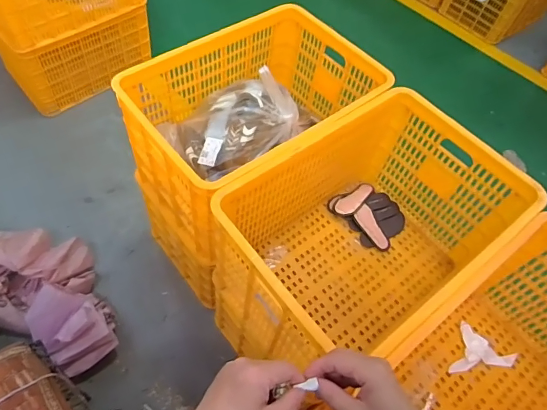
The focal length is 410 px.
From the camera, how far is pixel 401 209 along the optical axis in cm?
127.9

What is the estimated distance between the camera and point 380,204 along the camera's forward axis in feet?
4.17

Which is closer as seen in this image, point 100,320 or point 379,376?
point 379,376

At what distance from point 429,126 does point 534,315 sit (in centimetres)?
53.5

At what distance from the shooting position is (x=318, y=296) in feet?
3.67

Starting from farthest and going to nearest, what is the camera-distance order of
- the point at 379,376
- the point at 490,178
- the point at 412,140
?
the point at 412,140 → the point at 490,178 → the point at 379,376

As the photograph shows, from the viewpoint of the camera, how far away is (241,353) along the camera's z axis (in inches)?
51.69

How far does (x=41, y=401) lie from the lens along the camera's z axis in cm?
69.4

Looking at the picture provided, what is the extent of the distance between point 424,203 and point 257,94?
1.872 ft

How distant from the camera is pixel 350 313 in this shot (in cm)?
110.6

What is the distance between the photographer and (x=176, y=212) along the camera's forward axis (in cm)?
110.7

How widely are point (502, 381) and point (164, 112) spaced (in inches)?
43.62

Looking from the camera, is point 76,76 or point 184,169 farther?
point 76,76

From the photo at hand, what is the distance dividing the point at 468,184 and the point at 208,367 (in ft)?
3.10

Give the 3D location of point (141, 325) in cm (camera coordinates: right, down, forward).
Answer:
(-45.2, 40.9, 139.7)

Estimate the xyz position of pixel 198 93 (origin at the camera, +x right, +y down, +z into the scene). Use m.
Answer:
(-0.220, -0.325, 1.173)

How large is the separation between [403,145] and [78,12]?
1.35 meters

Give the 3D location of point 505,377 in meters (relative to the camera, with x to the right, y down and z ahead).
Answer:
(0.570, 0.425, 1.082)

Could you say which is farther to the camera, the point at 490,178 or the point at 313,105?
the point at 313,105

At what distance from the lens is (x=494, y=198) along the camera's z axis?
101.7 centimetres

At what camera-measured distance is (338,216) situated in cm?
124.4

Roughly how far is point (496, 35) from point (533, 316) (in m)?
2.00

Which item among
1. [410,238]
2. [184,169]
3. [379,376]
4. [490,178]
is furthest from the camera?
[410,238]
